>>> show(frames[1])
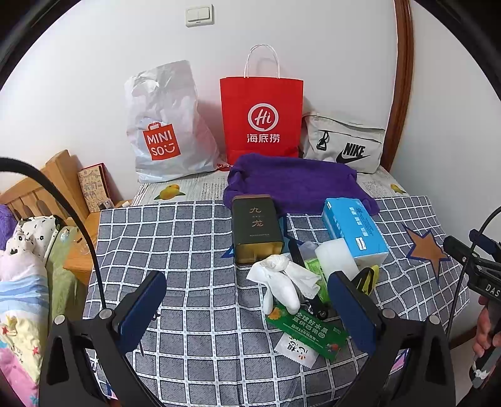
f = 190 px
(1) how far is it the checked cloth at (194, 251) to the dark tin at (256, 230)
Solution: 5 inches.
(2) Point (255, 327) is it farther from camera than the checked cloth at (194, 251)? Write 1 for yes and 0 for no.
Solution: 0
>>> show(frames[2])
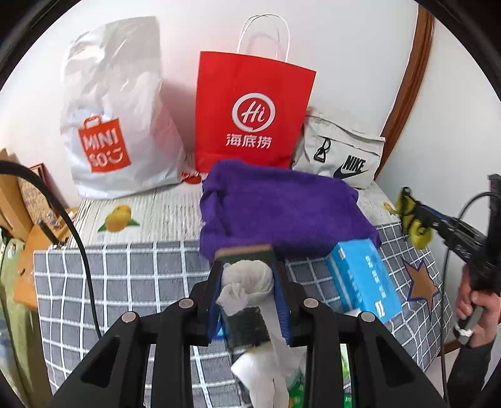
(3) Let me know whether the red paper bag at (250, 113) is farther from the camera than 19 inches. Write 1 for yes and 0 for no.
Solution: 0
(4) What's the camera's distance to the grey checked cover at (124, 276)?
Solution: 9 inches.
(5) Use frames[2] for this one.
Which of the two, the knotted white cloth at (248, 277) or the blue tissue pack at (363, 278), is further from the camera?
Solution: The blue tissue pack.
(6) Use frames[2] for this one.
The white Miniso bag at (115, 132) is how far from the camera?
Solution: 8 inches.
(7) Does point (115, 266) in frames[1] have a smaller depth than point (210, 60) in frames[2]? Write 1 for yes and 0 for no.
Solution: 0
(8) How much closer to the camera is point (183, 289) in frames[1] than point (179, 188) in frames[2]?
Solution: 3 inches.
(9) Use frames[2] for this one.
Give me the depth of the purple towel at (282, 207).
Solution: 15 inches.
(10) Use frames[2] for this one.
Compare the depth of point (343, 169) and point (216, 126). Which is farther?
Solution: Point (343, 169).
